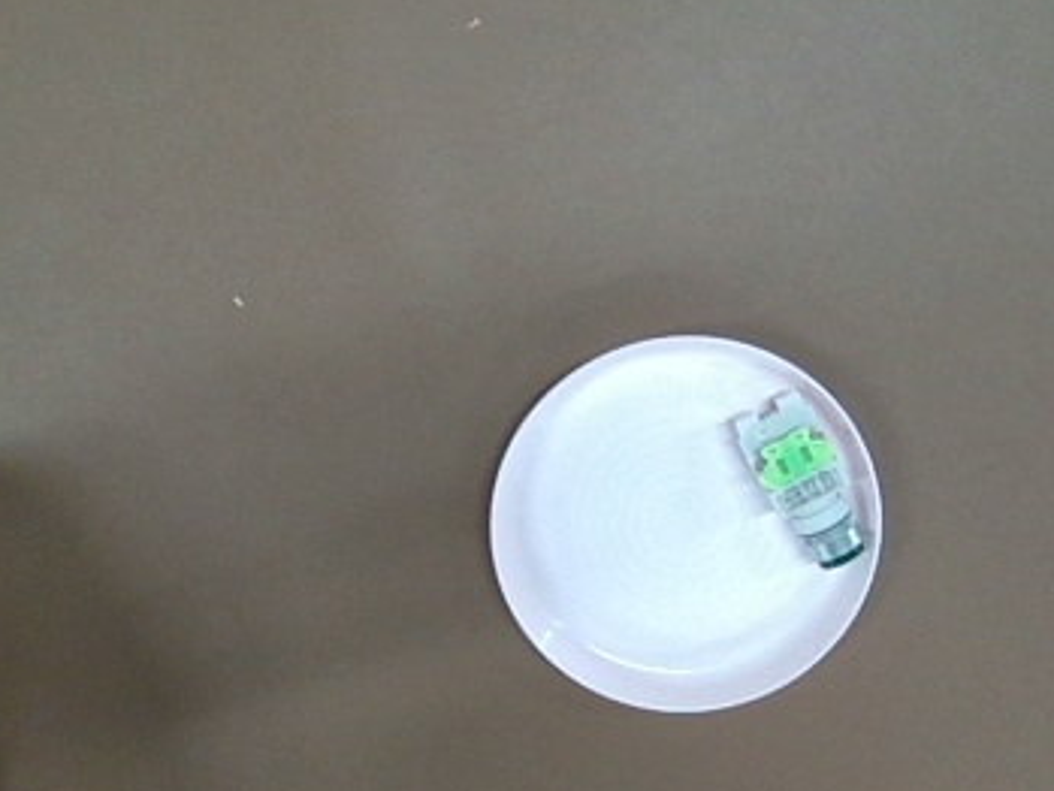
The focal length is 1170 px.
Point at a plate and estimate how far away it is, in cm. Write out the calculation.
Location: (653, 572)
Edges: (490, 523), (880, 523)
Apparent size = 880 − 490 = 390 px
Real size ≈ 18.4 cm
Distance = focal length × real size / apparent size = 1170 × 18.4 / 390 = 55.2 cm
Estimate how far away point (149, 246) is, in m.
0.547
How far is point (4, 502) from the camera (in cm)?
57.8
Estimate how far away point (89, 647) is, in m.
0.596
